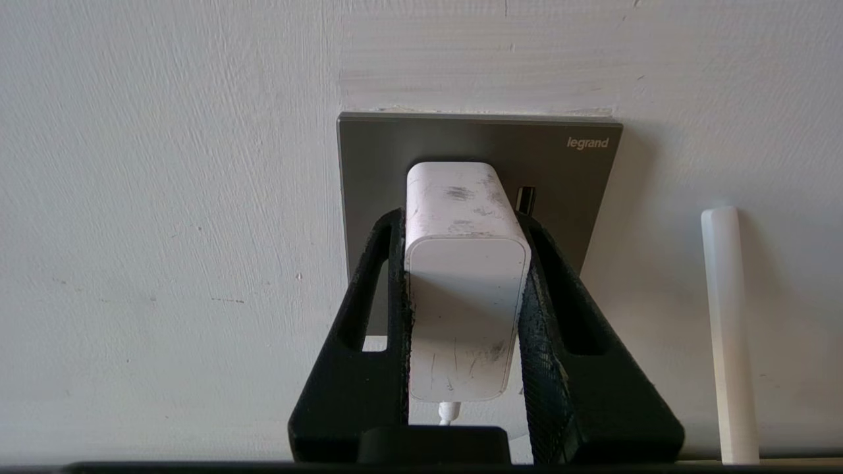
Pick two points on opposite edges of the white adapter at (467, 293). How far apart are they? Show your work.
Physical span ~ 7.1 cm
Edge pixels: (467, 162), (467, 401)
Span in pixels = 401 - 162 = 239 px
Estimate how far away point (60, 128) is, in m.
0.133
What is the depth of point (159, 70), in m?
0.124
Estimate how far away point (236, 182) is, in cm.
14.4
